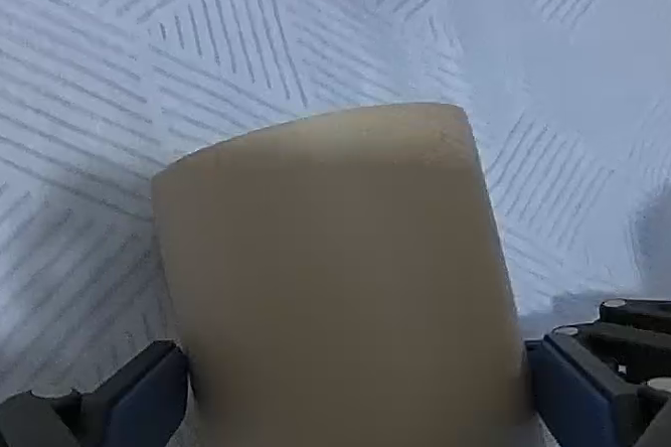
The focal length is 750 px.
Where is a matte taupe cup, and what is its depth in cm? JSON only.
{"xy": [335, 271], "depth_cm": 12.5}
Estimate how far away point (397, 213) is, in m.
0.13
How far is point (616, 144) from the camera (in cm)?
32.2
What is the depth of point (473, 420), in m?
0.13
